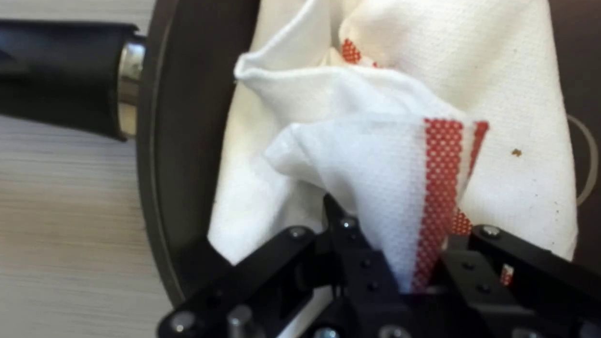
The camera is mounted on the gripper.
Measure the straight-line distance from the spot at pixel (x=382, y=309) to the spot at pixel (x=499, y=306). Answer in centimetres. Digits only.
3
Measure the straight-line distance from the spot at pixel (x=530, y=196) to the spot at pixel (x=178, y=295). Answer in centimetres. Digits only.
15
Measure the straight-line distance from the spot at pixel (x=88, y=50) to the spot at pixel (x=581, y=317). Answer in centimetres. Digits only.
17
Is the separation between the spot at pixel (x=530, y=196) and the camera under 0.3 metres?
yep
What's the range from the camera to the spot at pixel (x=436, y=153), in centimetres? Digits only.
10
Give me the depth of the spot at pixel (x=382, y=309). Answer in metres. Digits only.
0.08
